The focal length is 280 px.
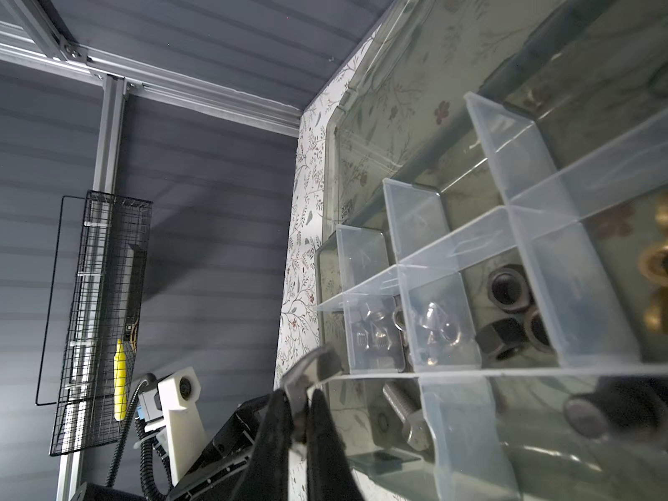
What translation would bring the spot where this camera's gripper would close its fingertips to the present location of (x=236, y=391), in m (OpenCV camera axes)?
(-0.220, 0.256, 0.540)

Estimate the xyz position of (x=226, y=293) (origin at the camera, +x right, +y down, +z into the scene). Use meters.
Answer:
(-0.250, 0.091, 0.620)

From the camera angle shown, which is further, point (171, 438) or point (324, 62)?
point (324, 62)

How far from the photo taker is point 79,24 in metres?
0.407

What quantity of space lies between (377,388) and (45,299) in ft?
2.021

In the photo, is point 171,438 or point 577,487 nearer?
point 577,487

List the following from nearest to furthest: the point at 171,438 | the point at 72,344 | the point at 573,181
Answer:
the point at 573,181 < the point at 171,438 < the point at 72,344

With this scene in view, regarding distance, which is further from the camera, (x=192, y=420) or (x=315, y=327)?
(x=315, y=327)

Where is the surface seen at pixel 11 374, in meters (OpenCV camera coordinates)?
(-0.594, 0.214, 0.451)

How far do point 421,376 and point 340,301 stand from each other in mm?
118

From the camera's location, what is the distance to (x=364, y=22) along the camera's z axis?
0.399m

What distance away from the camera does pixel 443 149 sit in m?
0.202

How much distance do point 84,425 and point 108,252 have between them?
30.6 cm

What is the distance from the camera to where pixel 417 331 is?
0.583 feet

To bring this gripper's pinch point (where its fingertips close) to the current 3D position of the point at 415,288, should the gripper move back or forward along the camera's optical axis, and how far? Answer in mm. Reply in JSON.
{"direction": "forward", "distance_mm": 94}

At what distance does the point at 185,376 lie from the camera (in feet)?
0.871

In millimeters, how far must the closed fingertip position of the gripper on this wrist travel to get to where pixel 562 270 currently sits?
118

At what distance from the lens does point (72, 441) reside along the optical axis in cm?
46.7

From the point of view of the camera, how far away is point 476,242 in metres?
0.168

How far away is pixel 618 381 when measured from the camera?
0.131 meters

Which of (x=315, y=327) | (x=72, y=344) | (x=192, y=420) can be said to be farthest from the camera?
(x=72, y=344)

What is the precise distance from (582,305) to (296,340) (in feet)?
1.421

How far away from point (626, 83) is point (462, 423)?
0.176m

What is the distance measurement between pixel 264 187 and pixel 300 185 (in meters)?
0.137

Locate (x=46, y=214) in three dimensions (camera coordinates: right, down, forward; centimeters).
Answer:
(-54.3, -6.3, 46.7)

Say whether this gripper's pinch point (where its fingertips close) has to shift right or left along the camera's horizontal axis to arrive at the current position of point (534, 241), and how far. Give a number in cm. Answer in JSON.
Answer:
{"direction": "right", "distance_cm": 9.3}

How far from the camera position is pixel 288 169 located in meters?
0.675
